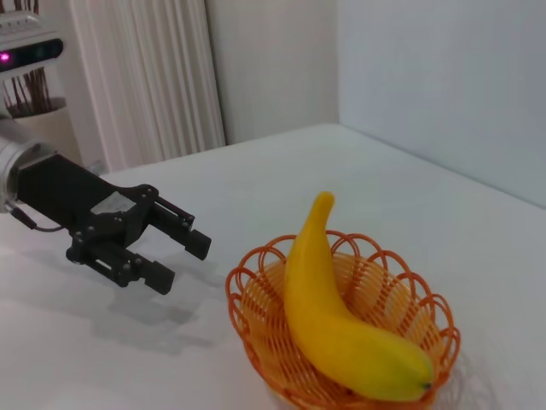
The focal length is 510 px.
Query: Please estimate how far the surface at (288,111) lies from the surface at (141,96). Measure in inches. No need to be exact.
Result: Approx. 26 in
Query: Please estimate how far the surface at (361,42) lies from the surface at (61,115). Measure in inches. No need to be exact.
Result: Approx. 62 in
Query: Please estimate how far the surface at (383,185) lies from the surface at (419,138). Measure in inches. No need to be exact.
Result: Approx. 4 in
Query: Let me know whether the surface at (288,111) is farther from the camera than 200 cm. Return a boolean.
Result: False
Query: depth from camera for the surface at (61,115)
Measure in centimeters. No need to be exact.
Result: Approx. 198 cm
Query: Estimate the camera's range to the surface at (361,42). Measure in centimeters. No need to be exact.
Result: Approx. 70 cm
